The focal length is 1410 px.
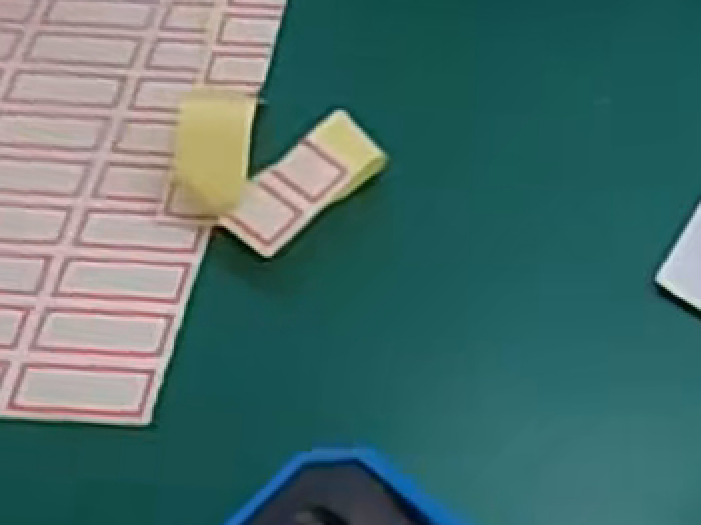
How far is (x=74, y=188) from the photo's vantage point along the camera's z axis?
37.0cm

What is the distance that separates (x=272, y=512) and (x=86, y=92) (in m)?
0.15

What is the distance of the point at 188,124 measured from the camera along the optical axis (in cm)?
34.6

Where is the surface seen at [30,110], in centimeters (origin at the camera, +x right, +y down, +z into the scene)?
(-8.3, -4.1, 38.8)

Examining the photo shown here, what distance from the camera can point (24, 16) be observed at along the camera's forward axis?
16.18 inches

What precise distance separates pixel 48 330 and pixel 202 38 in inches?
3.83

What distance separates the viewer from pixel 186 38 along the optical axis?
1.306ft

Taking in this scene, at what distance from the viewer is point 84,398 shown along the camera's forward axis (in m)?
0.33

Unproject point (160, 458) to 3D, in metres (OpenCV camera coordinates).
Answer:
(-0.040, 0.042, 0.322)

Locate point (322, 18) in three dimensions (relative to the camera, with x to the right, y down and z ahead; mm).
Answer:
(-8, -68, 398)

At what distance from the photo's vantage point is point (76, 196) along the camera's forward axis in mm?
368

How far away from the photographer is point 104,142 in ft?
1.24

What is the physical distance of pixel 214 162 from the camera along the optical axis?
1.137ft

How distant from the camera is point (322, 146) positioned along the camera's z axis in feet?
1.14
